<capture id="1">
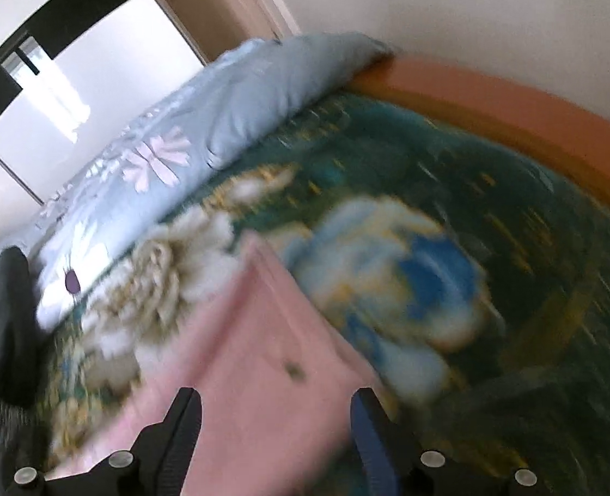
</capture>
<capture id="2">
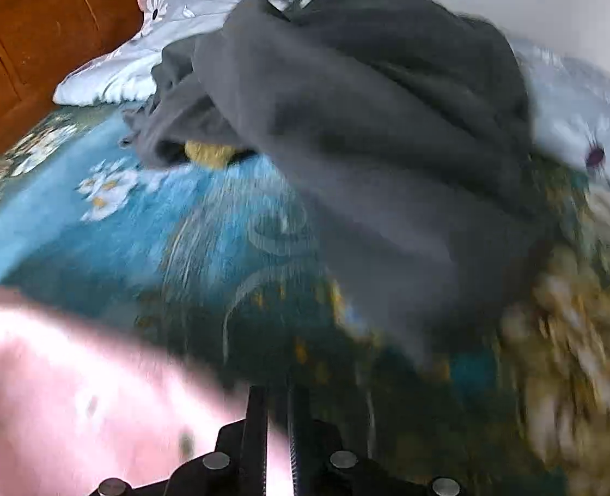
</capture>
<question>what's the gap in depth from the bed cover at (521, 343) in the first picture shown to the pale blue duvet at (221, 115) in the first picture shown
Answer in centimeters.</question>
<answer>30.5</answer>
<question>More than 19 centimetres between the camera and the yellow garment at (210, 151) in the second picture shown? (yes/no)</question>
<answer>yes</answer>
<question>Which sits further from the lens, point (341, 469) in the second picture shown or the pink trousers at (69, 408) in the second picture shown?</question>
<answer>pink trousers at (69, 408) in the second picture shown</answer>
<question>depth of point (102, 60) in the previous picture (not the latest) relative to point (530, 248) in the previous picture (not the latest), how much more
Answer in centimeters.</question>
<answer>95.5</answer>
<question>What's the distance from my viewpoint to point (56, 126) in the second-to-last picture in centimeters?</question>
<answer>117.5</answer>
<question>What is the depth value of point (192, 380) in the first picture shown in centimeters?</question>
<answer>20.5</answer>
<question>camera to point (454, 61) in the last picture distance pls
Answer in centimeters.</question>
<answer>26.1</answer>
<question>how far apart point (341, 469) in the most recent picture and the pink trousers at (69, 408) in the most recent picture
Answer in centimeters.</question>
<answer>19.7</answer>
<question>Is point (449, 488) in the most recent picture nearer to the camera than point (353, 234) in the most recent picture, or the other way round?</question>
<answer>point (449, 488) in the most recent picture</answer>
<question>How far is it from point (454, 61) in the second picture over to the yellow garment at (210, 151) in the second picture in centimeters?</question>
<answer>26.9</answer>
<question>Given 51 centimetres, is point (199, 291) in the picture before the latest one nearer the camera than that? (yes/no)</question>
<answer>yes</answer>
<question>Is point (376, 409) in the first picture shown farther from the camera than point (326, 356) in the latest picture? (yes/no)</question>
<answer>no</answer>
